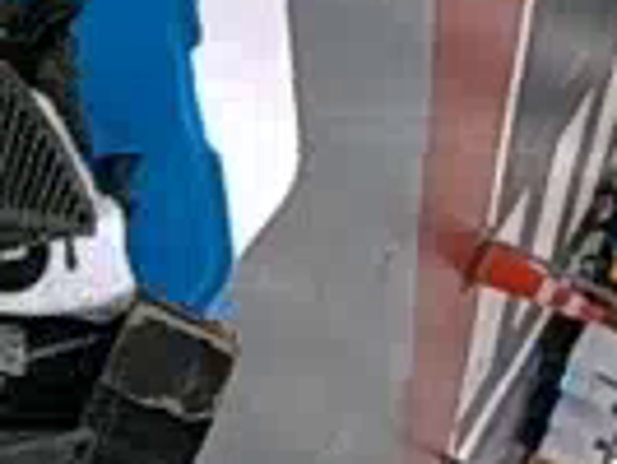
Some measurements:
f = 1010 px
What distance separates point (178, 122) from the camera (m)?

around 0.57 m

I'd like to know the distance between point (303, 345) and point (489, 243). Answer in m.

around 1.83 m

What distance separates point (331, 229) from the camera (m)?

around 3.39 m

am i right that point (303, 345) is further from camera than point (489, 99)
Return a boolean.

false

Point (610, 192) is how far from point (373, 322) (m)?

around 4.73 m

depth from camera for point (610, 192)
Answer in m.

around 8.29 m

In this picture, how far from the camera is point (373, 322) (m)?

around 4.19 m

